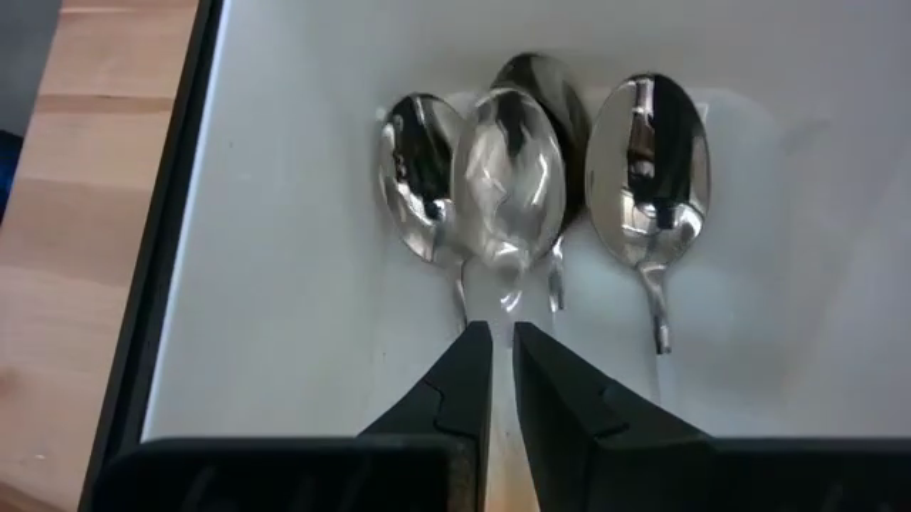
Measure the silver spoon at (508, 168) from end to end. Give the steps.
Physical span ≈ 5.5 cm
Opposite edges: (508, 88), (508, 282)
Apparent span = 282 - 88 = 194 px
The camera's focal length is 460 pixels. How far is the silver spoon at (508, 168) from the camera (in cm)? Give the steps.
Depth = focal length · physical span / apparent span = 460 · 5.5 / 194 = 13.0 cm
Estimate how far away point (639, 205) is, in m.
0.12
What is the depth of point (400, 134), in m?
0.14
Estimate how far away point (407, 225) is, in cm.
14.3
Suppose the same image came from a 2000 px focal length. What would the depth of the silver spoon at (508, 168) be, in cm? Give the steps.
Depth = focal length · physical span / apparent span = 2000 · 5.5 / 194 = 56.7 cm
